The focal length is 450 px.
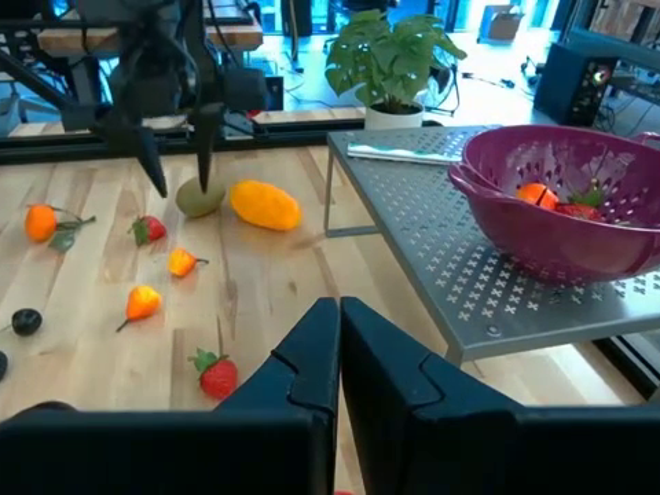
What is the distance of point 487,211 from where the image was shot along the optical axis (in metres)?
0.26

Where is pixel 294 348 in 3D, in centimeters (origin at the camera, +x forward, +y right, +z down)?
(7.7, -0.6, 1.7)

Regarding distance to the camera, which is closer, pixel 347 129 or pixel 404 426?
pixel 404 426

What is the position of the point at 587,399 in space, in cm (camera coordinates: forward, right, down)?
(40.1, 22.3, 13.2)

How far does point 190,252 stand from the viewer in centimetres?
53.3

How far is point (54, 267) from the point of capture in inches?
19.43

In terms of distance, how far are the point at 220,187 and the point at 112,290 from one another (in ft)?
0.65

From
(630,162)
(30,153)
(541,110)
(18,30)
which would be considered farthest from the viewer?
(541,110)

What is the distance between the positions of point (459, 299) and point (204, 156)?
0.892 feet

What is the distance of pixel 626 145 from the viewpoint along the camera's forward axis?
0.33m

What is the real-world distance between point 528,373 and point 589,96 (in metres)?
3.37

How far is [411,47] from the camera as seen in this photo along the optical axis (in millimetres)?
625

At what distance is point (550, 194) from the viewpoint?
1.085 ft

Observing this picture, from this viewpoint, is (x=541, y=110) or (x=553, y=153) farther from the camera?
(x=541, y=110)

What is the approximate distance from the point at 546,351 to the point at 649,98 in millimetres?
3388

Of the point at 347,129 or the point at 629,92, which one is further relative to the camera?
the point at 629,92

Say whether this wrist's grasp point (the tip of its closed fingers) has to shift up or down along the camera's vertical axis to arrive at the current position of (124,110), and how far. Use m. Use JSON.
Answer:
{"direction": "up", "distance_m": 0.128}

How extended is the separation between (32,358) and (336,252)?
335 millimetres

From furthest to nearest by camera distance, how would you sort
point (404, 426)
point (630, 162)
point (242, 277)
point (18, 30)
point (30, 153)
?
point (18, 30)
point (30, 153)
point (242, 277)
point (630, 162)
point (404, 426)

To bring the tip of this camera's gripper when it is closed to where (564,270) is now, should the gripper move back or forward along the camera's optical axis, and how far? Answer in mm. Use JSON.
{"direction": "forward", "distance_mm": 158}

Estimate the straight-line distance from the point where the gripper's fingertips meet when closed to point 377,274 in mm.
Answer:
414

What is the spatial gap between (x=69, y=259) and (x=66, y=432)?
557 mm

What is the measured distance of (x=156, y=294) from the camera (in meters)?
0.44

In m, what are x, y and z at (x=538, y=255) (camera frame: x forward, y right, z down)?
(0.266, 0.120, 0.004)

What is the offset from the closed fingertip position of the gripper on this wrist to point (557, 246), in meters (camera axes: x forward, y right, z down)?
(0.143, 0.121, -0.018)

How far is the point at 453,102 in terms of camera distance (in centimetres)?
349.3

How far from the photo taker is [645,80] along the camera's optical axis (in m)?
3.19
